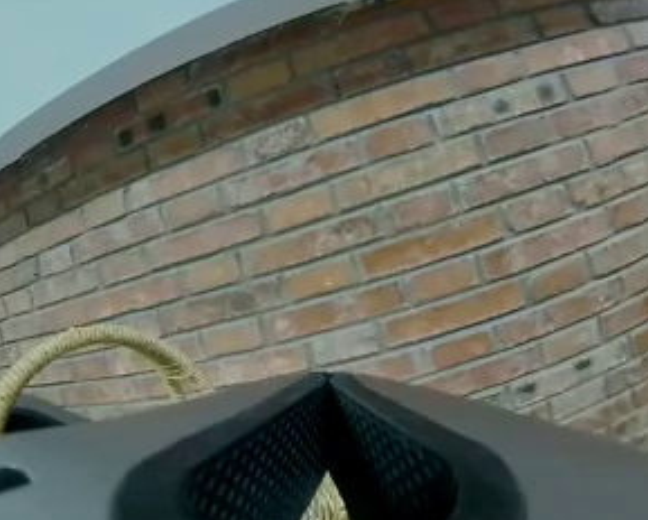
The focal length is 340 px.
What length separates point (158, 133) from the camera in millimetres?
550

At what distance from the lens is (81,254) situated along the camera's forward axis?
61.0cm

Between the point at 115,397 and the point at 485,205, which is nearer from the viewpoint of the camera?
the point at 485,205

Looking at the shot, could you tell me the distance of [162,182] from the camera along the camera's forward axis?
562 mm

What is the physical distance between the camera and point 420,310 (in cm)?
52.7

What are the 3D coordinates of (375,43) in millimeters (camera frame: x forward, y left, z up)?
(476, -83, 347)

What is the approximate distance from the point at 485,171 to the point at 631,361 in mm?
448

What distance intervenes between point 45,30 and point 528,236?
0.882m

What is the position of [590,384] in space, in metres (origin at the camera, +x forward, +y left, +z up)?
(0.503, -0.463, -0.235)

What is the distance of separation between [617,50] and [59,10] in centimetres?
98.7

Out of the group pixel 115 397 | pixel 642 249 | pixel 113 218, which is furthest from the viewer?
pixel 115 397

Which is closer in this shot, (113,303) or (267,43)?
(267,43)

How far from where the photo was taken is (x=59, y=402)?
2.227 feet

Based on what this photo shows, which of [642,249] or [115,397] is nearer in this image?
[642,249]

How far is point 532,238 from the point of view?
48.6 centimetres

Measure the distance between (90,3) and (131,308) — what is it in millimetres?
540

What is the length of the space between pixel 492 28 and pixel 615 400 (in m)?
0.699

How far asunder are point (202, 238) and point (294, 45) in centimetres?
36.2

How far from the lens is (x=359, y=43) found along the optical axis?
479 mm

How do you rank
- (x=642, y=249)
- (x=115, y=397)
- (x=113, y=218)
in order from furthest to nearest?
(x=115, y=397), (x=113, y=218), (x=642, y=249)

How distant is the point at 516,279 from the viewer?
49.8cm

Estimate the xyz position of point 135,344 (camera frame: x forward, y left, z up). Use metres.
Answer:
(0.171, 0.100, -0.047)

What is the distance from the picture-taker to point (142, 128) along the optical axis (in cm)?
55.3
